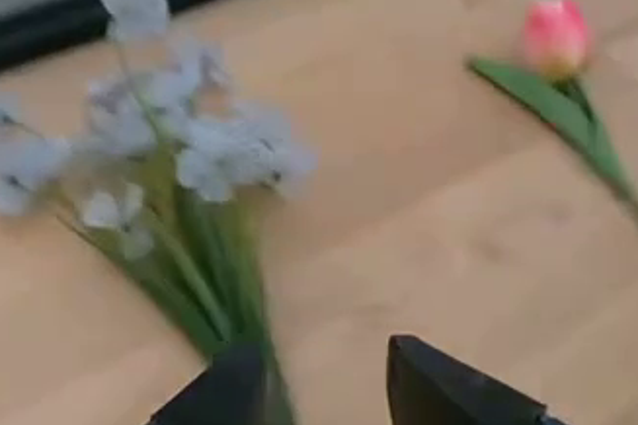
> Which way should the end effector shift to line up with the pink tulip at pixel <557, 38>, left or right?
right
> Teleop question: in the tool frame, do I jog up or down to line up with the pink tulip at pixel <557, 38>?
up
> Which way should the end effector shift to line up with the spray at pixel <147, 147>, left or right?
left
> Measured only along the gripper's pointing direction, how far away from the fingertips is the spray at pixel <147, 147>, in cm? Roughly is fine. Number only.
19
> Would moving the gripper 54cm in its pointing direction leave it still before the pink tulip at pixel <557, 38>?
No.
